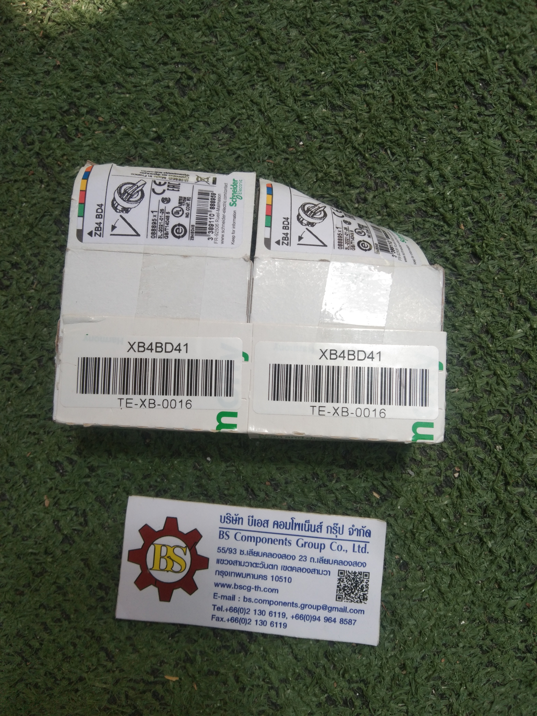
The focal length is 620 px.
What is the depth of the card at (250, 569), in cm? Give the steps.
Opposite edges: (122, 556), (382, 582)
Actual size ~ 9.0 cm
Apparent size = sqrt((382 - 122)**2 + (582 - 556)**2) = 261 px
Distance from the camera = focal length * actual size / apparent size = 620 * 9.0 / 261 = 21.4 cm
